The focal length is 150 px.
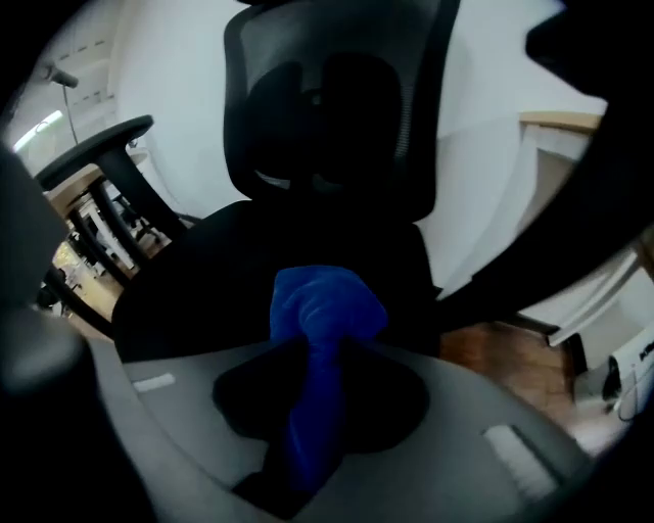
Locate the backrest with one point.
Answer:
[336,111]

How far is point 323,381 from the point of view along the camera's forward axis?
8.8cm

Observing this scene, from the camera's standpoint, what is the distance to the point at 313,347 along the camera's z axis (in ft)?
0.31

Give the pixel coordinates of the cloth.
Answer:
(325,303)

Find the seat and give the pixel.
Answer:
(194, 275)

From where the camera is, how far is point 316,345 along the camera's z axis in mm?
96

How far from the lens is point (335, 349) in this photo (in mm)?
96
